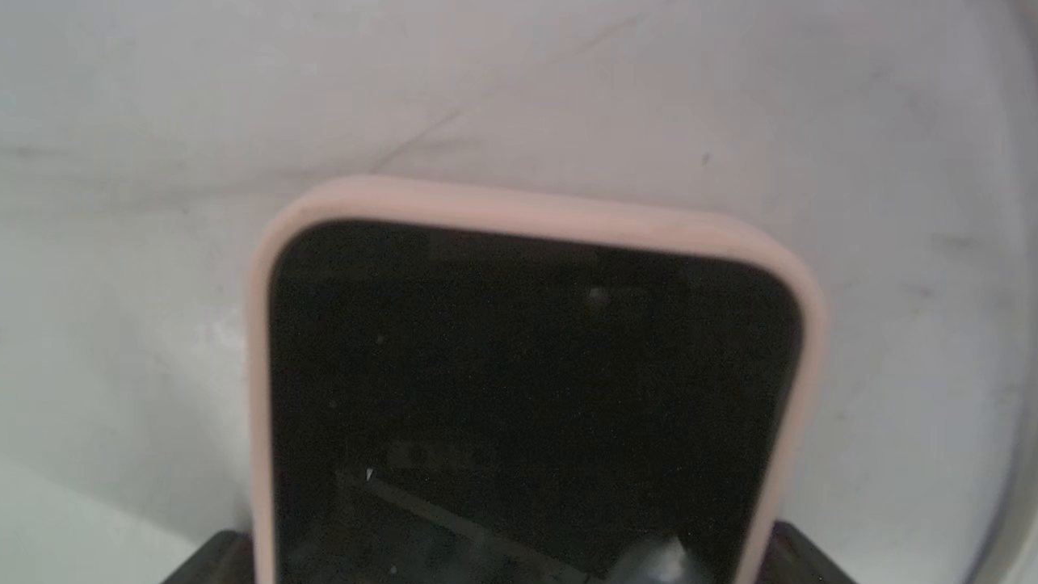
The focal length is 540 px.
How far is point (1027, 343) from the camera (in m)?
0.082
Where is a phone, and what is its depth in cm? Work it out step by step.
Pixel: (533, 371)
Endpoints: (253, 450), (793, 450)
Size in the image = 793 - 253 = 540 px
Actual size ≈ 7.9 cm
Depth = focal length · actual size / size in the image = 540 · 7.9 / 540 = 7.9 cm
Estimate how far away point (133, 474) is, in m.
0.093
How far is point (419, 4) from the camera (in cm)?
6.7
